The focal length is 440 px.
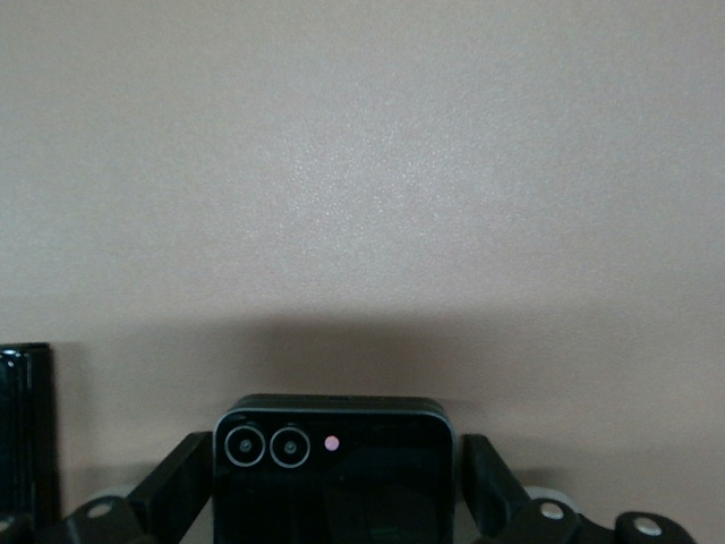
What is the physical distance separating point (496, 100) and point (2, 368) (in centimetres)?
17.4

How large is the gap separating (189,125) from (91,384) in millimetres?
91

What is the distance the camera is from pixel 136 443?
0.469 ft

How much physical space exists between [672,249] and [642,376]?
1.63 inches

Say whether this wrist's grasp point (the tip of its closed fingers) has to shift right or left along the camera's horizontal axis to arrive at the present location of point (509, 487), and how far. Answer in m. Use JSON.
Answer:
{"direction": "right", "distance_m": 0.048}

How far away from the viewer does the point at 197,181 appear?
0.140m

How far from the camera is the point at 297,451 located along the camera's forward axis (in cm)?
12.7

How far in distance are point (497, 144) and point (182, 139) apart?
0.101 m

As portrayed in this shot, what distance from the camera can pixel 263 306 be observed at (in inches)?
5.55

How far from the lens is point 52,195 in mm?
141

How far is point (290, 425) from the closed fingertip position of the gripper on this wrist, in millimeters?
44

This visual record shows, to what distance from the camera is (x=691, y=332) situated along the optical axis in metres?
0.139

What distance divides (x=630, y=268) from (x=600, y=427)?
2.05 inches

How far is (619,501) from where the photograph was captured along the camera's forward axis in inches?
5.53

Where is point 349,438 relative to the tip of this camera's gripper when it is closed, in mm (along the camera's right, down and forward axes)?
(6, -15, -37)

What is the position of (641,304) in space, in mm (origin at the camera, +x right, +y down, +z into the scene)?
(88, 9, 139)

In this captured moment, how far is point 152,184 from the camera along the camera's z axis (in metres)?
0.141

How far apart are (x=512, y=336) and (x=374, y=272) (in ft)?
0.159

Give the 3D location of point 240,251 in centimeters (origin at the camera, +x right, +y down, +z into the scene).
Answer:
(-4.0, -0.8, 14.1)

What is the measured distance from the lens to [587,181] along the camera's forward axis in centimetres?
13.8

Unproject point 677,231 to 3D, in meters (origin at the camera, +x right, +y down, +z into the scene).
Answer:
(0.099, -0.014, 0.138)
